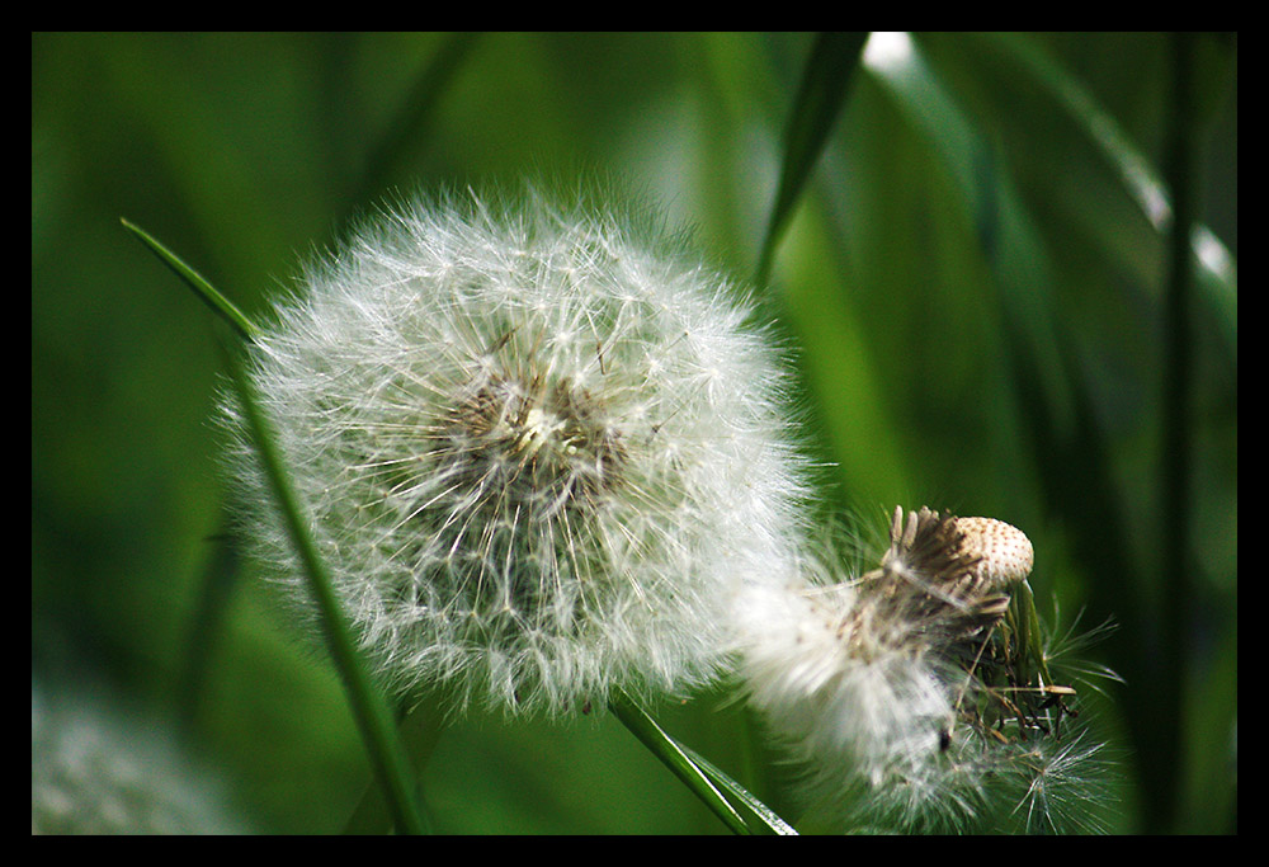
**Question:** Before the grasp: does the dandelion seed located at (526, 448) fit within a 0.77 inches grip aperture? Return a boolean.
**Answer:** False

